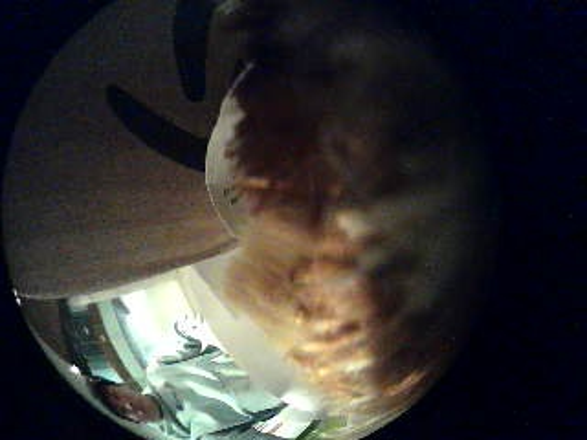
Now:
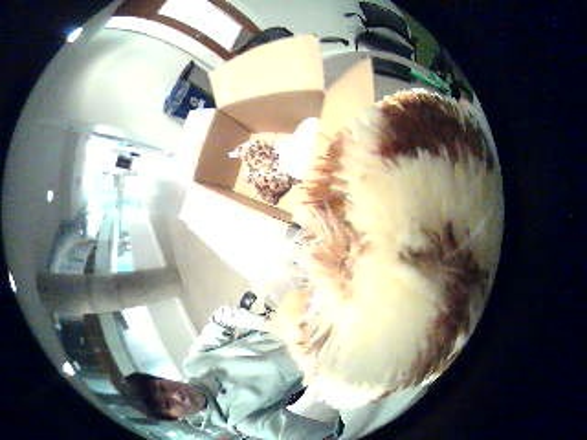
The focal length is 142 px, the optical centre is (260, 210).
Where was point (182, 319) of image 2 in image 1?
[179, 305]
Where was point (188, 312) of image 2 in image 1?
[184, 297]
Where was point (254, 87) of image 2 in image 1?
out of view
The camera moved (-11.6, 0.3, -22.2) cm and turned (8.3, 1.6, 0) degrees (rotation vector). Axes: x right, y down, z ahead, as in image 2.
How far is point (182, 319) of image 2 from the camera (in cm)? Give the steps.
Same point in image 1: (179, 305)
Lens distortion: too large to triangulate
Depth ≈ 198.8 cm
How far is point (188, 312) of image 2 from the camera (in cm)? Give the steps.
Same point in image 1: (184, 297)
Lens distortion: too large to triangulate
Depth ≈ 211.0 cm
